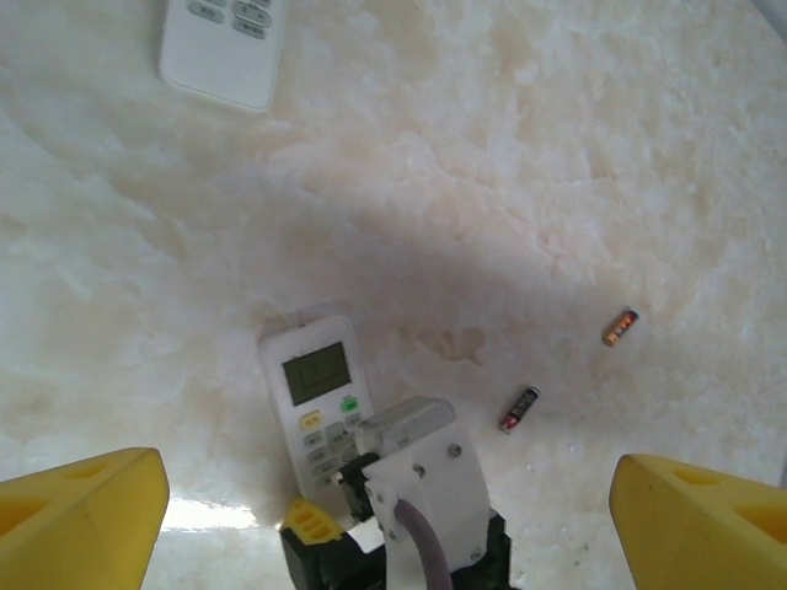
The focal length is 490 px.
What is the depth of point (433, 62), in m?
0.314
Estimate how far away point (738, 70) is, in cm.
49.6
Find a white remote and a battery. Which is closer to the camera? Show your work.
White remote: pixel (223, 43), depth ≈ 23.8 cm
Battery: pixel (531, 393), depth ≈ 37.8 cm
Depths: 23.8 < 37.8
Closer to the camera: white remote
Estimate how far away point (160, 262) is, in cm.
24.5
